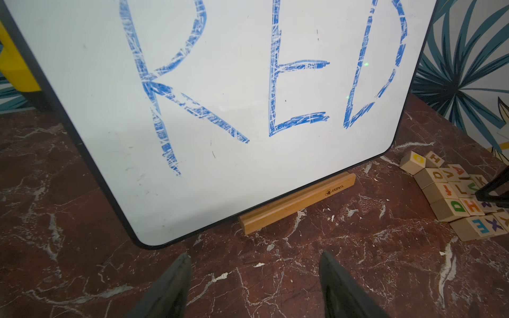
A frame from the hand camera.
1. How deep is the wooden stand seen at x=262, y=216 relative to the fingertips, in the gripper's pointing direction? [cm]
Approx. 10.8 cm.
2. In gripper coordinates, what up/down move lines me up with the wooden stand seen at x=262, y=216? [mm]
76 mm down.
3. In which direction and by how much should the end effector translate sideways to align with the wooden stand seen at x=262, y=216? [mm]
10 mm right.
